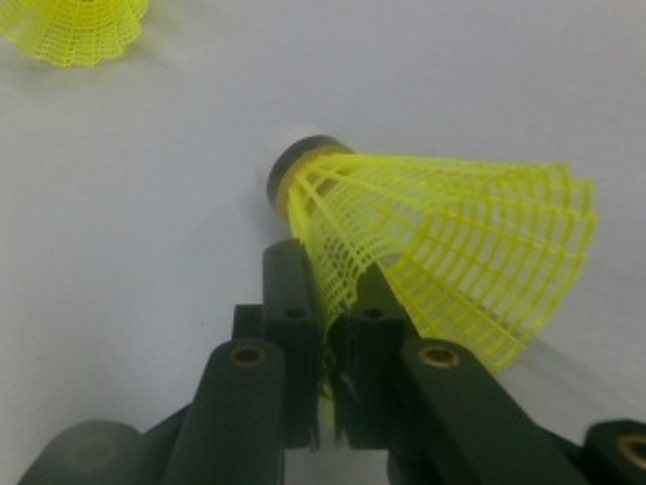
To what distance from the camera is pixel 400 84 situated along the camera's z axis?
0.181m

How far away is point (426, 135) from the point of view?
16.7 cm

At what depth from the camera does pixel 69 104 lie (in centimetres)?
17.6

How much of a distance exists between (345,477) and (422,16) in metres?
0.181

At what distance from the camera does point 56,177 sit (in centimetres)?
15.5

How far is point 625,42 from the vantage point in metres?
0.194

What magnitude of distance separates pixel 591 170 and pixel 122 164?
0.152 metres

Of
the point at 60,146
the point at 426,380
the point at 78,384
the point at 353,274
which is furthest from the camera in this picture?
the point at 60,146

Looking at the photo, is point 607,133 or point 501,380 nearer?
point 501,380

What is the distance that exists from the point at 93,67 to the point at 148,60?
0.075ft

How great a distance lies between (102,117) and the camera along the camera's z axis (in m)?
0.172

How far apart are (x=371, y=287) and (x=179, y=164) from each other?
0.327ft

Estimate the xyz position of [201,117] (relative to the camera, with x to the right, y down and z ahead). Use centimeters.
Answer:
(-4.4, -4.5, 17.2)

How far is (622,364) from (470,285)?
0.042 metres

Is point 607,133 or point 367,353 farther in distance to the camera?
point 607,133

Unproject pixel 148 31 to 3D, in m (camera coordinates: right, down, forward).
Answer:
(-0.076, -0.092, 0.202)

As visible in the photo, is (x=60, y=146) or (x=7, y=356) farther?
(x=60, y=146)

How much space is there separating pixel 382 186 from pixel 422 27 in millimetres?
125

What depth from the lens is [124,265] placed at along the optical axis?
0.444 ft

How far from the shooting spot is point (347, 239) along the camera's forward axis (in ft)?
0.318

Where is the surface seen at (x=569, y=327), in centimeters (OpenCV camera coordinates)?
(6.2, 2.2, 12.8)

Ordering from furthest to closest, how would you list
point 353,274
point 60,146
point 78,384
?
point 60,146 → point 78,384 → point 353,274

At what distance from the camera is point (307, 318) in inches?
3.01
